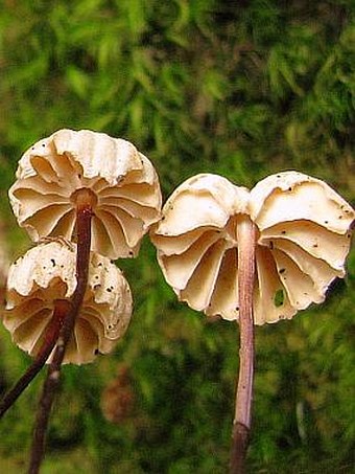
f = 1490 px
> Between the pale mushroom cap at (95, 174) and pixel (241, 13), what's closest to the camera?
pale mushroom cap at (95, 174)
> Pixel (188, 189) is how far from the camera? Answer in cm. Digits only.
10.7
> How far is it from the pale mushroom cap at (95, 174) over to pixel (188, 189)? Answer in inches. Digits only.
0.3
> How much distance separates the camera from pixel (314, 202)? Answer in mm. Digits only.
107
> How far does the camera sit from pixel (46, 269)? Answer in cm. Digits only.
10.7
